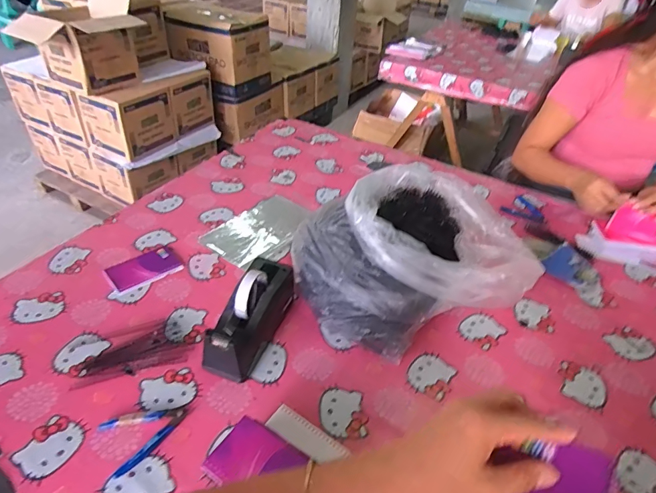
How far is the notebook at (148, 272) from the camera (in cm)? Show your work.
Edge pixels: (110, 283), (178, 255)
Actual span across the line of sight ≈ 14.7 cm
Apparent span = √((178 - 110)² + (283 - 255)²) = 74 px
Focal length ≈ 430 px
Depth = focal length × actual span / apparent span = 430 × 14.7 / 74 = 85.4 cm
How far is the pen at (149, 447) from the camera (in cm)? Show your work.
Edge pixels: (115, 478), (186, 409)
Actual span across the line of sight ≈ 14.0 cm
Apparent span = √((186 - 115)² + (478 - 409)²) = 99 px
Depth = focal length × actual span / apparent span = 430 × 14.0 / 99 = 60.8 cm
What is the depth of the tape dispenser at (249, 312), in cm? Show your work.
Edge pixels: (283, 263), (213, 374)
Actual span across the line of sight ≈ 22.1 cm
Apparent span = √((283 - 213)² + (374 - 263)²) = 131 px
Depth = focal length × actual span / apparent span = 430 × 22.1 / 131 = 72.5 cm
